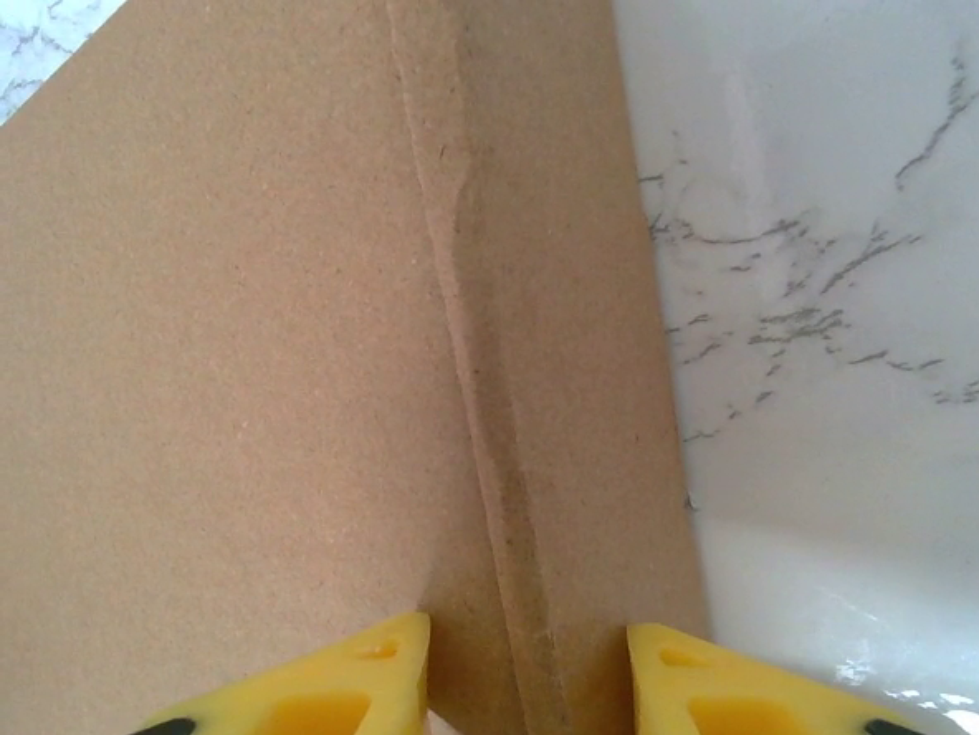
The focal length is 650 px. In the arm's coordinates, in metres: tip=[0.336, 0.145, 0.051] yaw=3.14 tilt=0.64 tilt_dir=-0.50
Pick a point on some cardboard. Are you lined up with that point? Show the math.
Cardboard: pixel (336, 365)
Where the gripper would land if it went straight down: (533, 654)
Gap right in the picture ~ -0.027 m
Gap up in the picture ~ 0.041 m
Picture right, in the arm's axes = (cos(yaw), sin(yaw)) = (cos(3.14), sin(3.14)) = (-1.000, 0.002)
Picture up, in the arm's axes = (-sin(yaw), cos(yaw)) = (-0.002, -1.000)
Move = gap right * picture right + gap up * picture up = -0.027 * (-1.000, 0.002) + 0.041 * (-0.002, -1.000) = (0.027, -0.041) m
Goal = tip + move = (0.336, 0.145) + (0.027, -0.041) = (0.363, 0.104) m
Length of the move = sqrt(0.027**2 + (-0.041)**2) = 0.049 m
Lined up (within 0.02 m)? 0.049 >= 0.02, so no
